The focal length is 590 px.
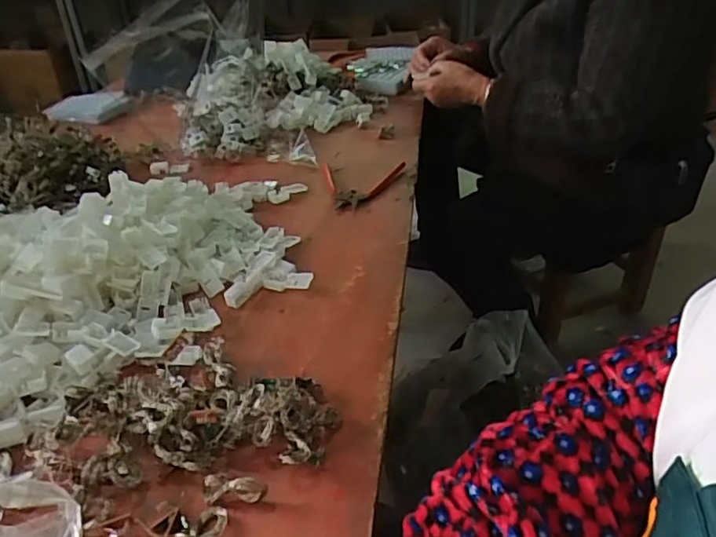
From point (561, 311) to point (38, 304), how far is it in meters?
1.086

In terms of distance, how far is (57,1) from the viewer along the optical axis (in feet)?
7.228

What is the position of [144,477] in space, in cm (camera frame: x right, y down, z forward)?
(-15.4, 15.2, 42.7)

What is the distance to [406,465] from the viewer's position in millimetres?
843

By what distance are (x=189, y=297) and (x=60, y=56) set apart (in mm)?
2373

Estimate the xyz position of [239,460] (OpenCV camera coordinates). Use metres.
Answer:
(-0.088, 0.142, 0.437)

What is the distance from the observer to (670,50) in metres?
0.858

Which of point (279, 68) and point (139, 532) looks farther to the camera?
point (279, 68)

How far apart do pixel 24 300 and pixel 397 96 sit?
786mm

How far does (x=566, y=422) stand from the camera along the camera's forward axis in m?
0.331

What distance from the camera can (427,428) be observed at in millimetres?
852

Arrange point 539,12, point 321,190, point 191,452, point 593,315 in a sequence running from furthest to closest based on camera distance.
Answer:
point 593,315 > point 539,12 > point 321,190 > point 191,452

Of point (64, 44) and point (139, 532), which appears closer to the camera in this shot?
point (139, 532)

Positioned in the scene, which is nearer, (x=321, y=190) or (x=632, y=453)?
(x=632, y=453)

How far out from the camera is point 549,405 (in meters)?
0.352

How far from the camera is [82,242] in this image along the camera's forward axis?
579 millimetres

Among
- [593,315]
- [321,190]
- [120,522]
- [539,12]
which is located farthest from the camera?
[593,315]

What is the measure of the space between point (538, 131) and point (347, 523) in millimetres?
729

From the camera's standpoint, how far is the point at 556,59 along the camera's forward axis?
0.952 metres

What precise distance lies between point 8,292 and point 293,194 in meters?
0.366

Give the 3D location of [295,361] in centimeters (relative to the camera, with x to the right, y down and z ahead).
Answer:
(-5.5, 8.2, 52.3)

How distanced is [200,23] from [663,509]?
676mm

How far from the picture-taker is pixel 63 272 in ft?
1.848
